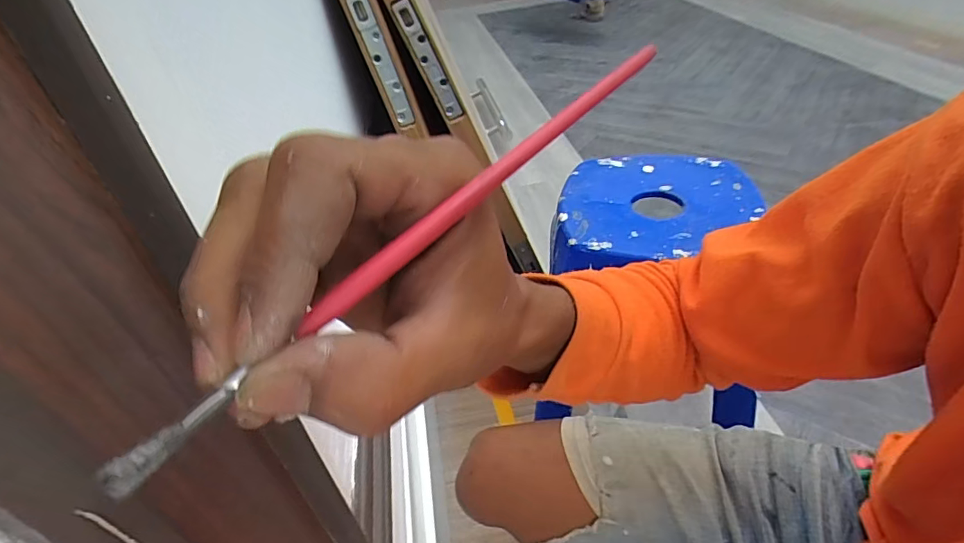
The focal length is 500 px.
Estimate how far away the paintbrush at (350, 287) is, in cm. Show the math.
Opposite edges: (101, 487), (655, 56)
Actual size across the view ≈ 19.4 cm
Size in pixels = sqrt((655 - 101)^2 + (487 - 56)^2) = 702 px
Depth = focal length * actual size / size in pixels = 500 * 19.4 / 702 = 13.8 cm
